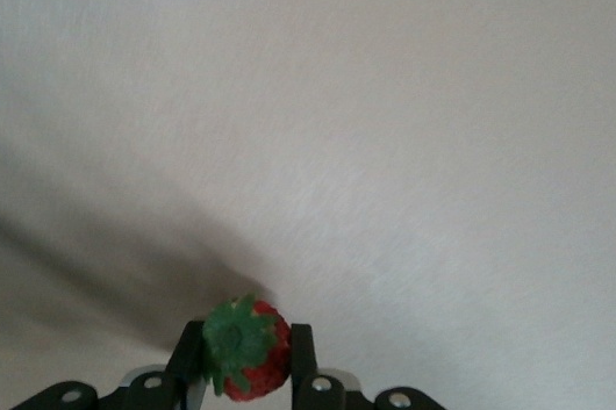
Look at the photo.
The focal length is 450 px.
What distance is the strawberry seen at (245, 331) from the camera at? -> 13.8 centimetres
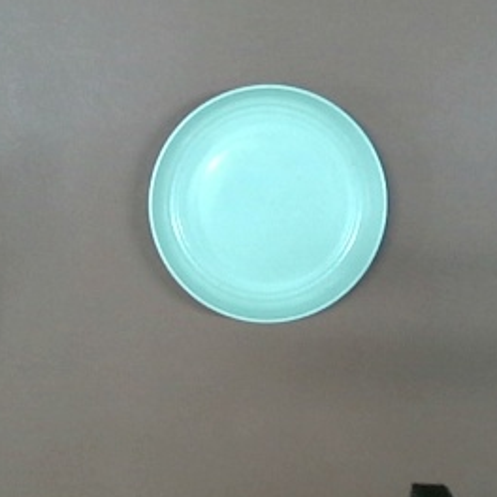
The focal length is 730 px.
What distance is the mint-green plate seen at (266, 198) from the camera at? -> 62.7 centimetres
